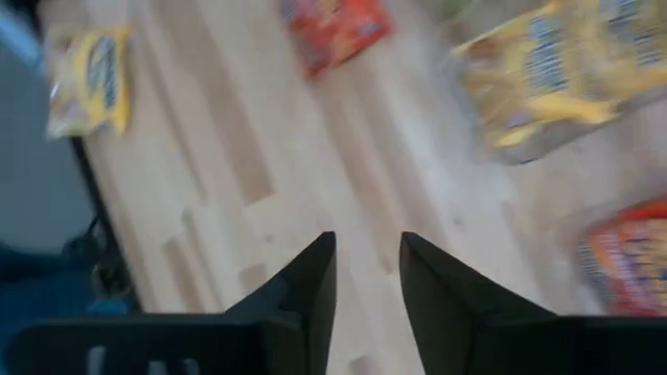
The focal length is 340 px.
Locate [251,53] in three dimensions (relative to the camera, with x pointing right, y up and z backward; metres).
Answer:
(-0.116, 0.179, -0.441)

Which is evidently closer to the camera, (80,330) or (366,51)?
(80,330)

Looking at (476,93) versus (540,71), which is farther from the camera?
(476,93)

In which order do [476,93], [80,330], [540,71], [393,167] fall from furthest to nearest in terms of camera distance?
1. [393,167]
2. [476,93]
3. [540,71]
4. [80,330]

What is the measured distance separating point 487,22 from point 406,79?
116mm

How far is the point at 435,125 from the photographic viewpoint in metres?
0.41

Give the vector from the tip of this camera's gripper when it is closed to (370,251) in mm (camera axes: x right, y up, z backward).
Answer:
(28, -58, -305)

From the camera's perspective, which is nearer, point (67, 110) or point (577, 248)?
point (577, 248)

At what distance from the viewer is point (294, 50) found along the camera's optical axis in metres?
0.43

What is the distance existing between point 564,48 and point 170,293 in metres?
0.54

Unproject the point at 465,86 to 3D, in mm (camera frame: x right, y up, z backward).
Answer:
(143, 117, -382)

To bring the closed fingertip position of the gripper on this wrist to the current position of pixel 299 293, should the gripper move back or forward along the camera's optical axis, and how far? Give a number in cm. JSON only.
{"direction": "back", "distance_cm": 4.4}

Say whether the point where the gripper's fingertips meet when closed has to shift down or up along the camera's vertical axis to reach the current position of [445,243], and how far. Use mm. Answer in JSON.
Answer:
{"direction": "down", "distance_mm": 45}

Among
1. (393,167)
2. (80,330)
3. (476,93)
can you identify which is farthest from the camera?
(393,167)

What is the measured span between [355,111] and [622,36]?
276mm

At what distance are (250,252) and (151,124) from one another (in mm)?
223

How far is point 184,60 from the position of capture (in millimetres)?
453

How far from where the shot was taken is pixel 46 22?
480mm

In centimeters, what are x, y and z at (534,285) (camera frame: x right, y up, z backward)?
(22.4, -11.1, -38.5)

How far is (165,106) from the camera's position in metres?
0.46

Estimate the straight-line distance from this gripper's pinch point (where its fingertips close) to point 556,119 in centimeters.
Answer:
31.1

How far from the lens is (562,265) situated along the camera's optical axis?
381mm

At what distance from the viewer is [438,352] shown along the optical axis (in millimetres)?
75

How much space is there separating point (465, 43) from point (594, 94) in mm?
149

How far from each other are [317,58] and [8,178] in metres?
0.59

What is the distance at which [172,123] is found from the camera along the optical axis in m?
0.45

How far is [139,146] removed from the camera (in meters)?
0.46
